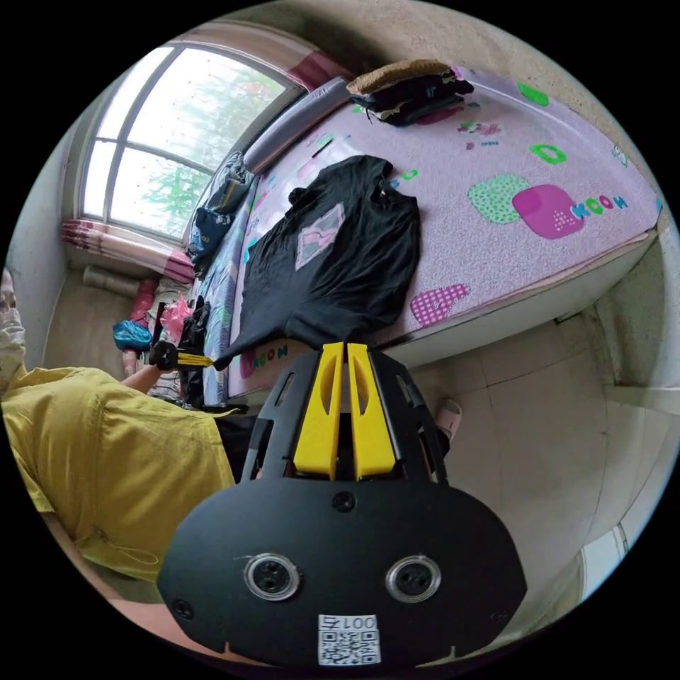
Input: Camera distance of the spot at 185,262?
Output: 1.73 m
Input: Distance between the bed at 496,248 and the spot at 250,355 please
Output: 0.70 m
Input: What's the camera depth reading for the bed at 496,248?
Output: 0.23 m
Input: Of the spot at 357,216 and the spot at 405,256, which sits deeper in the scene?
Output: the spot at 357,216
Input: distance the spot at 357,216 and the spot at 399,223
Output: 0.13 m
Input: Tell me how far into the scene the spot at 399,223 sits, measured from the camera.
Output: 0.33 m
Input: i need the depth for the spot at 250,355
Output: 0.62 m
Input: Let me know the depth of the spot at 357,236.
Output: 0.40 m
